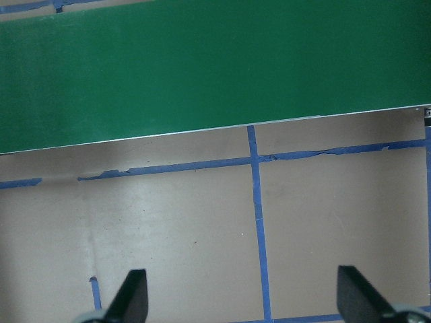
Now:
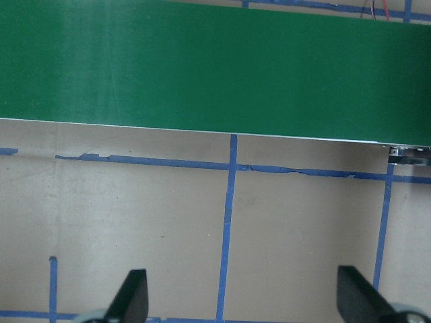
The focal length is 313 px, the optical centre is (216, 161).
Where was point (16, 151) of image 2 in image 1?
[40, 180]
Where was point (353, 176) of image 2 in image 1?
[387, 147]
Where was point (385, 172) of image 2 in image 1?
[424, 137]
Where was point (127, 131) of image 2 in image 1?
[142, 142]
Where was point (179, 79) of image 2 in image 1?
[181, 79]
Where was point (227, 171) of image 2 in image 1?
[249, 165]
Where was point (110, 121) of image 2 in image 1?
[120, 135]
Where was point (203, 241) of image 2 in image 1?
[237, 241]
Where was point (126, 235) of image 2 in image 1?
[159, 246]
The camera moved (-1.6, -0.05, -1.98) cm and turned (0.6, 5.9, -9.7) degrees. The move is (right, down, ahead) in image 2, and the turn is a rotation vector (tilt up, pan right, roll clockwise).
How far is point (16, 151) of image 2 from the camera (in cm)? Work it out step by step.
In image 1: (40, 180)
Lens distortion: small
Without the rotation = (40, 180) rotated by (-0.6, -5.9, 9.7) degrees = (-6, 150)
Shift in x = -6 - 16 = -22 px
Pixels from centre = -6 - 216 = -222 px
Depth = (focal length · move right - pixels from centre · move ahead) / shift = (313 · (-1.6) - (-222) · (-1.98)) / (-22) = (-500.8 - 439.56) / (-22) = -940.36 / (-22) = 42.7 cm
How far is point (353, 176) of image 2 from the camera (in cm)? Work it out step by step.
In image 1: (387, 147)
Lens distortion: small
Without the rotation = (387, 147) rotated by (-0.6, -5.9, 9.7) degrees = (347, 176)
Shift in x = 347 - 353 = -6 px, too small to triangulate
Depth by eye ≈ 46.5 cm
